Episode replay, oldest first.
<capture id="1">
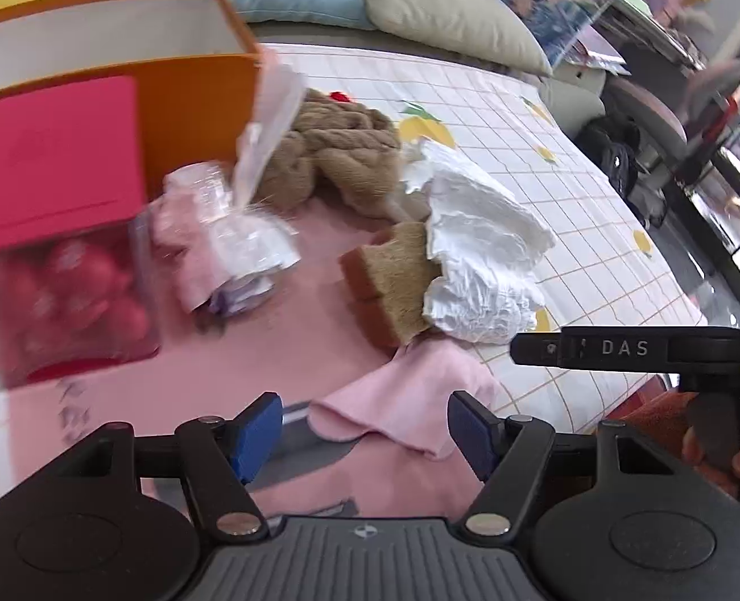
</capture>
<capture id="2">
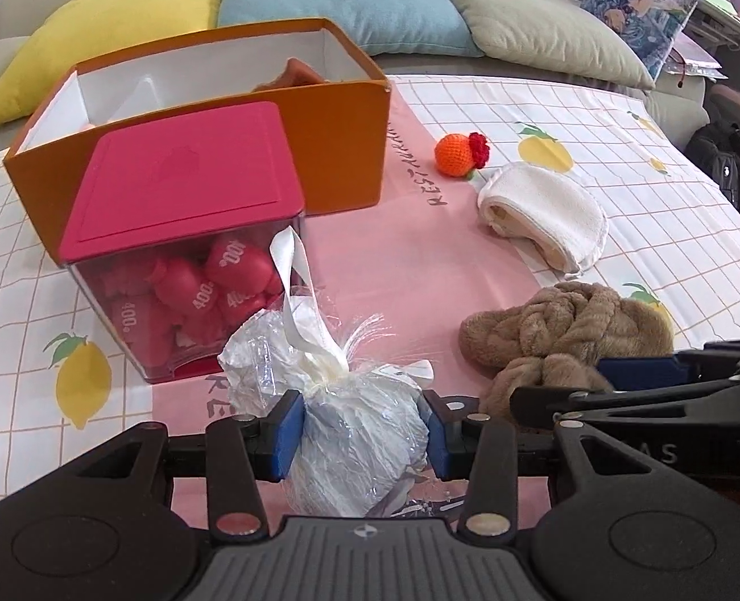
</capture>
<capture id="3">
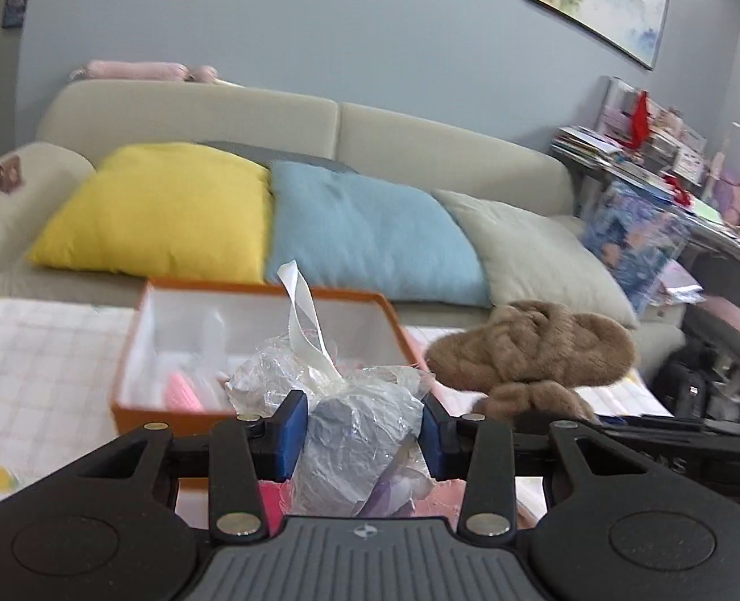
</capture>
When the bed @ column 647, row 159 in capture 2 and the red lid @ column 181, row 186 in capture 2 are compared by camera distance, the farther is the bed.
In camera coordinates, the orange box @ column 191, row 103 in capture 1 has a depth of 0.230 metres.
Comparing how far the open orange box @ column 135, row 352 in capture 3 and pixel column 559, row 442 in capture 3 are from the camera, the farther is the open orange box @ column 135, row 352 in capture 3.
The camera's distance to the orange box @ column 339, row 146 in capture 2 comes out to 0.298 metres.
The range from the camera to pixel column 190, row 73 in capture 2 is 0.389 metres.
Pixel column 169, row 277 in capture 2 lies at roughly 0.190 metres from the camera.
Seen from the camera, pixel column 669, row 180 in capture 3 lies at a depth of 1.218 metres.
